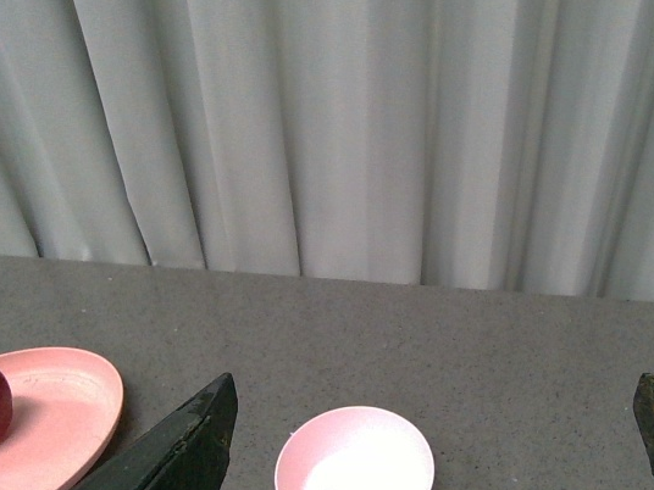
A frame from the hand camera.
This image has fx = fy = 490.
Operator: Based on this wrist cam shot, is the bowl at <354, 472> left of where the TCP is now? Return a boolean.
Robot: True
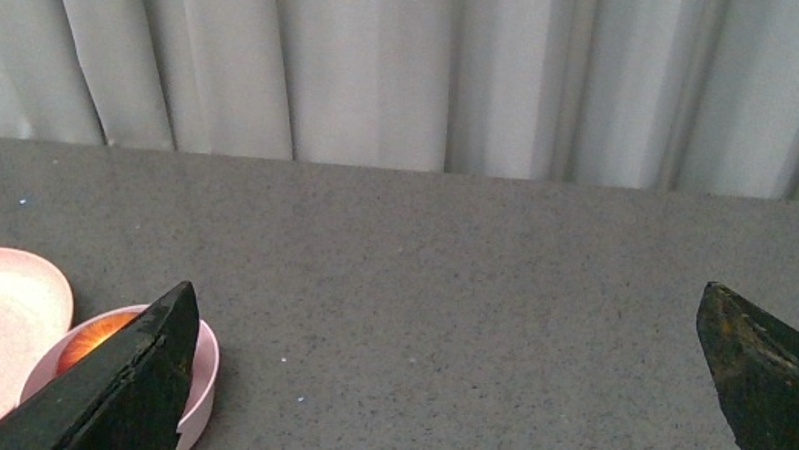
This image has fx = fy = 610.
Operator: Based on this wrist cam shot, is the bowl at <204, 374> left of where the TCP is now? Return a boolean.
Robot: True
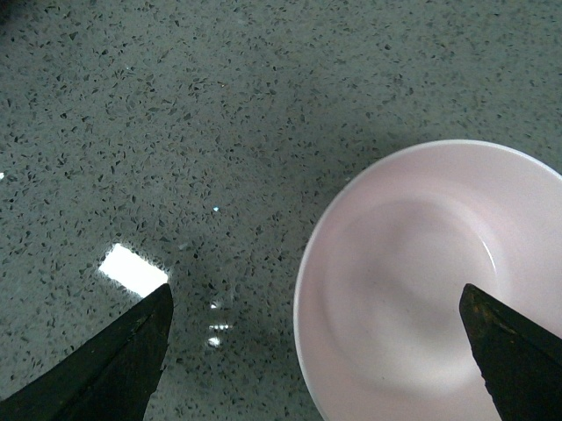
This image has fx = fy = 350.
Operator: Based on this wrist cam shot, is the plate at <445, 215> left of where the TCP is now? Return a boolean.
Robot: False
